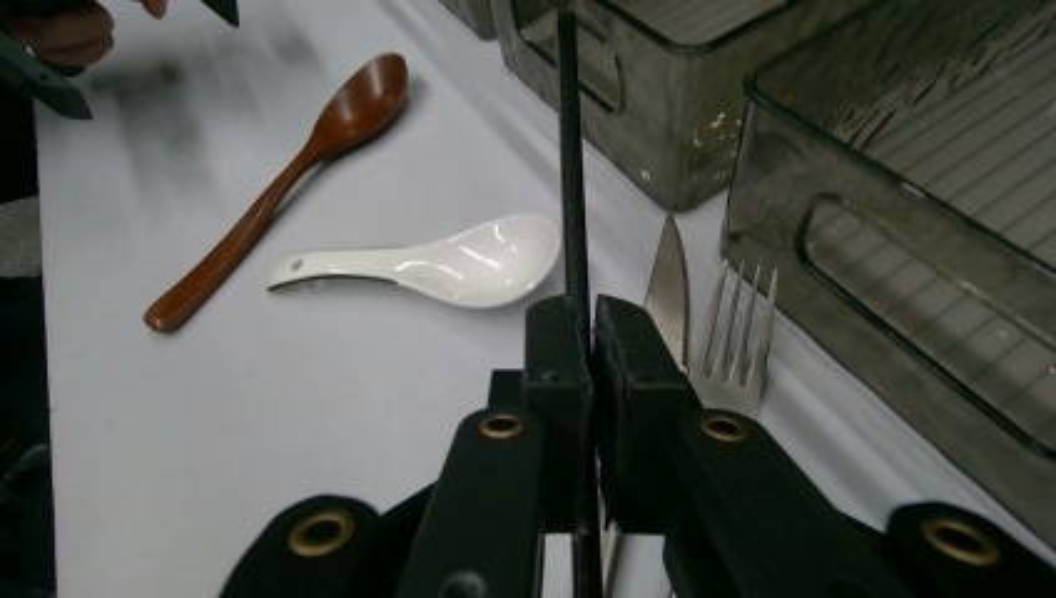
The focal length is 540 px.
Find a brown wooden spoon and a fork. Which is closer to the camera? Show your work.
Brown wooden spoon: pixel (362, 110), depth ~ 27.9 cm
Fork: pixel (728, 377), depth ~ 18.2 cm
Compare the depths: 18.2 < 27.9
Closer to the camera: fork
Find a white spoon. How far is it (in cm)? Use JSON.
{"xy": [479, 267], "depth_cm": 21.3}
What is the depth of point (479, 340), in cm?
20.9
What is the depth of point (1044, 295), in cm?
10.9
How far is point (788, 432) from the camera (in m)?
0.172
